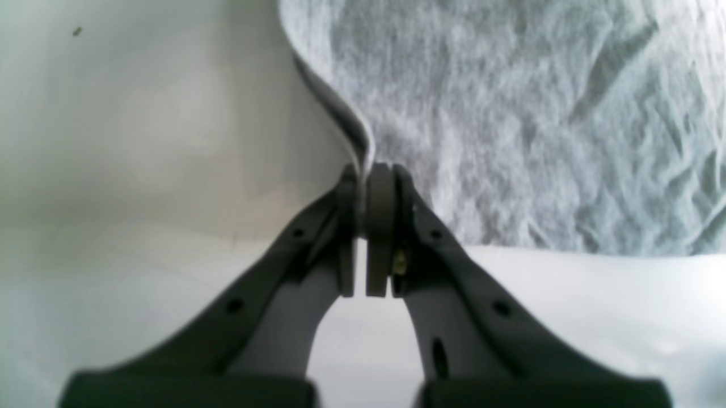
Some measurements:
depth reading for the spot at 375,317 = 0.124 m.
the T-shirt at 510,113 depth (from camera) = 0.140 m.
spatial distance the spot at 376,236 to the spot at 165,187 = 0.071 m.
